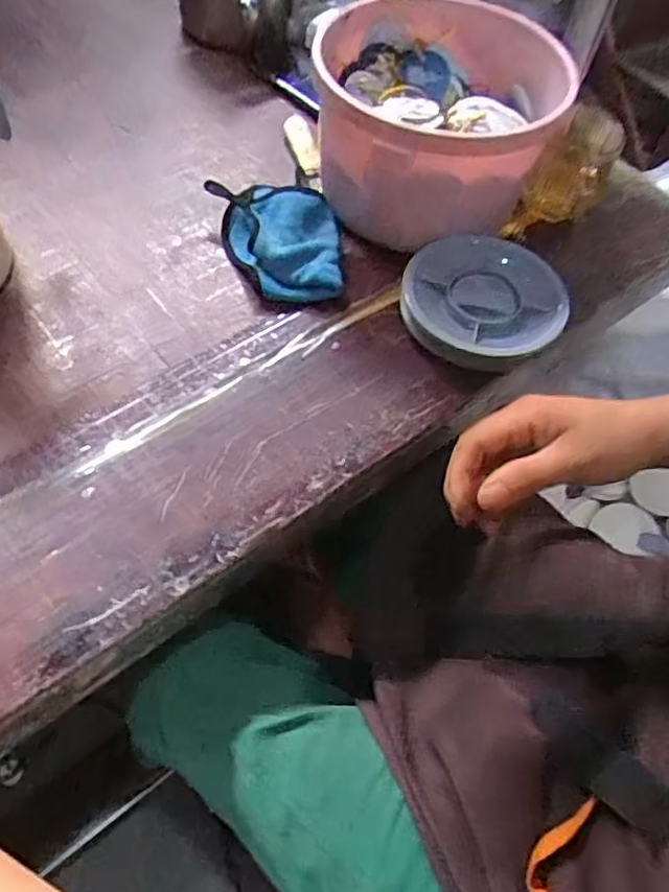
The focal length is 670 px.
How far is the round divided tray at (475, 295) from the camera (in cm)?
57.4
